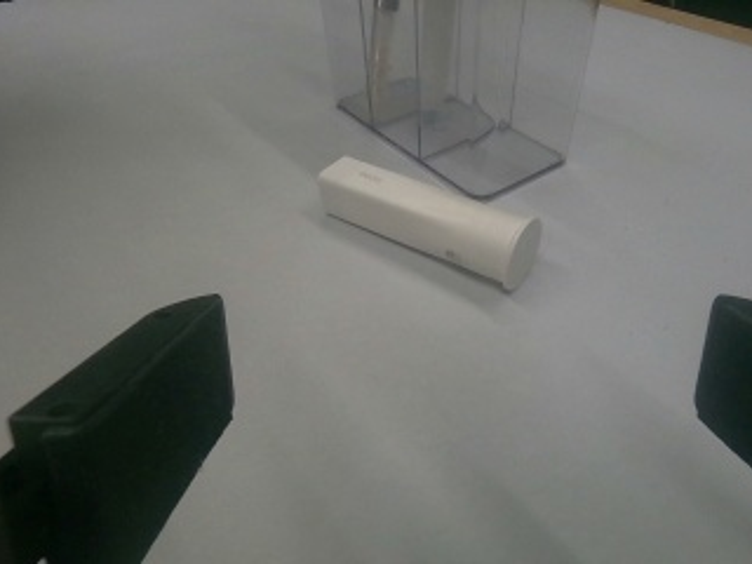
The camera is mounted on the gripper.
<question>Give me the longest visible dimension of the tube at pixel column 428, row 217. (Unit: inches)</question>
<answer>Approximately 3.5in</answer>
